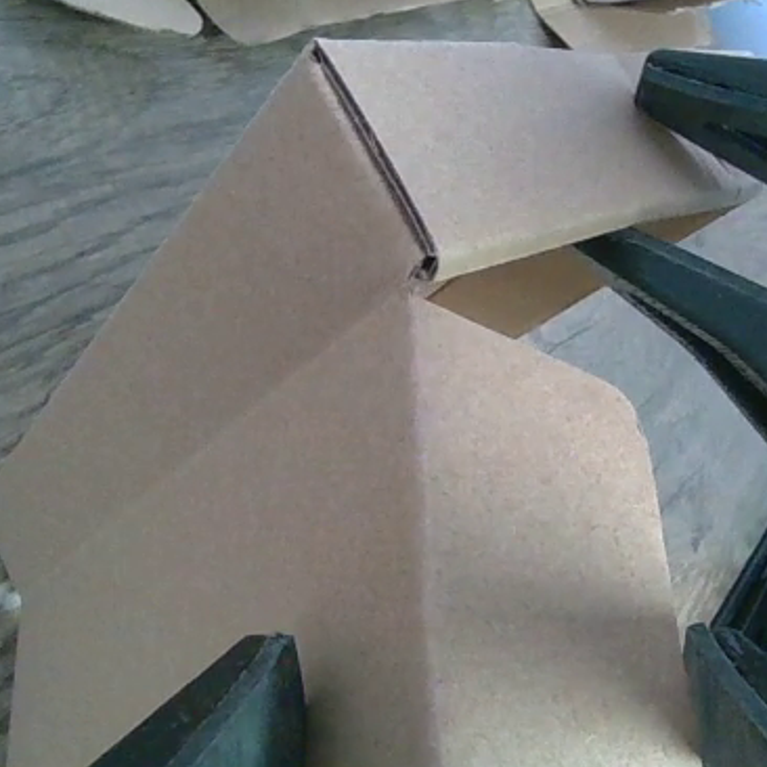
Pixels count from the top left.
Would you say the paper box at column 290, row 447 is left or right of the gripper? left
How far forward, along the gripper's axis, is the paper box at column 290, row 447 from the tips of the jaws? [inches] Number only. 1.0
